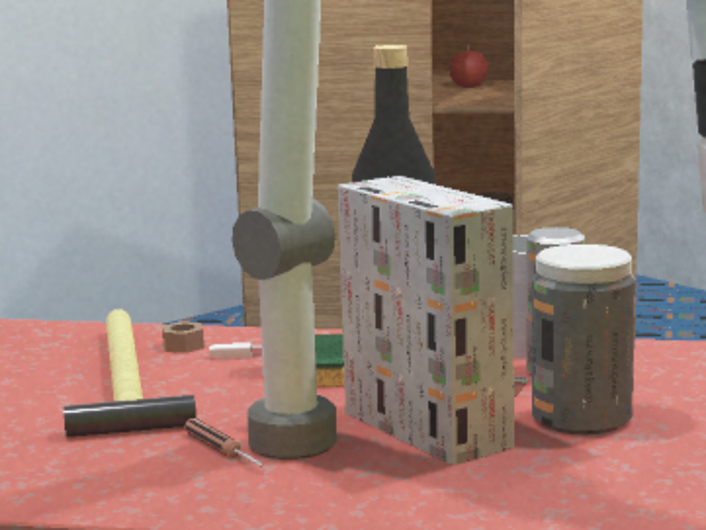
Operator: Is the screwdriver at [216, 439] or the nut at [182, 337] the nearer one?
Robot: screwdriver
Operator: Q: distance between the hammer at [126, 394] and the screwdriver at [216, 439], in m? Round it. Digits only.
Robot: 0.1
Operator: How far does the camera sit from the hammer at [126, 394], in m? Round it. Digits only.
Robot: 1.3
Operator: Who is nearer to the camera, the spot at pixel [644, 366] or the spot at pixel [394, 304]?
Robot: spot at pixel [394, 304]
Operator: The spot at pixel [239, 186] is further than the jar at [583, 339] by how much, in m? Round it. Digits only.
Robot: 1.4
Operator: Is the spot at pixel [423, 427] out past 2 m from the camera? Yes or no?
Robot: No
